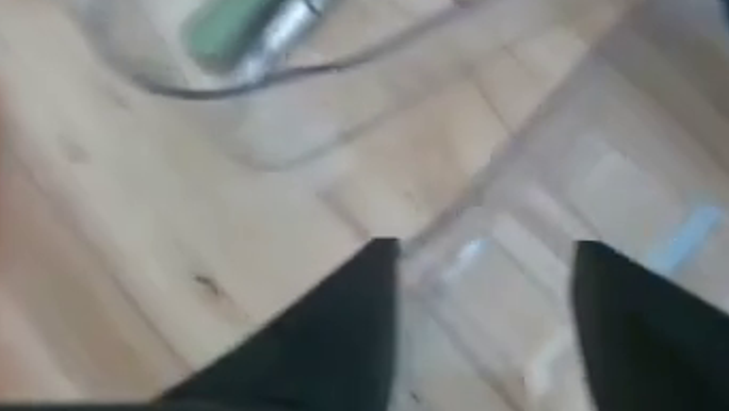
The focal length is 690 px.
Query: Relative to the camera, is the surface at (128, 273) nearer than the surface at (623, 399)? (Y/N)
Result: N.
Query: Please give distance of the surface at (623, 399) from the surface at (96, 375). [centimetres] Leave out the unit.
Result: 22.3
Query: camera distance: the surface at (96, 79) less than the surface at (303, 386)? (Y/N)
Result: N.
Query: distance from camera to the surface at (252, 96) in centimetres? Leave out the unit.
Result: 28.4
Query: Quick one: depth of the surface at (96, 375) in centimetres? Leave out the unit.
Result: 26.2
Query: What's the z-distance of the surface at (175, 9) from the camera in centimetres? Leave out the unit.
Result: 29.4
